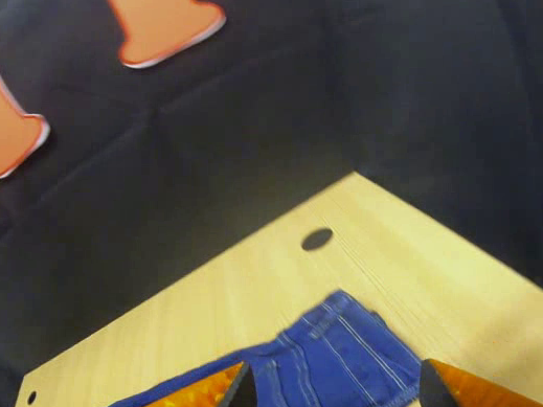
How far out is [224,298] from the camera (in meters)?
0.512

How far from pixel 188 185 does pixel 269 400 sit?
374mm

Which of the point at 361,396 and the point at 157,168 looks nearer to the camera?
the point at 361,396

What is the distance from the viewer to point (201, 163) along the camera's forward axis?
1.697 ft

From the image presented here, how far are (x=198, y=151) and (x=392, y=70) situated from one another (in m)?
0.325

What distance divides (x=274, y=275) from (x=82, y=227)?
0.346 metres

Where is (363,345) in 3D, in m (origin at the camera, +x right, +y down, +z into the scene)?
(0.093, 0.171, 0.315)

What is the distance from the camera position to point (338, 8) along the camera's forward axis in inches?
16.33

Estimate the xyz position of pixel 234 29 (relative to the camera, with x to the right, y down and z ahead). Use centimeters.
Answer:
(-6.3, -28.1, 42.0)

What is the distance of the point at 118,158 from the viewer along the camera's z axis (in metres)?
0.478

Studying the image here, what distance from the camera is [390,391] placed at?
0.830 ft

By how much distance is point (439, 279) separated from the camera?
341 mm

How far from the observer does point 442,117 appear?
439 mm

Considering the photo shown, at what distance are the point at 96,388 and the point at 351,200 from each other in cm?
62.5

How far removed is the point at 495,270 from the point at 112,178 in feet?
1.809

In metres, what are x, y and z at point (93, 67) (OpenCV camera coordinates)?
(-0.264, -0.222, 0.396)

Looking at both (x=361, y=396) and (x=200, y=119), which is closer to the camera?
(x=361, y=396)

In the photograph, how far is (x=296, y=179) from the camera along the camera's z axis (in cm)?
57.3

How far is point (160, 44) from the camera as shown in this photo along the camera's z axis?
0.405 m

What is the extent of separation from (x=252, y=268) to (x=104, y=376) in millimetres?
385

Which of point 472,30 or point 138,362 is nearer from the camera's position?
point 472,30
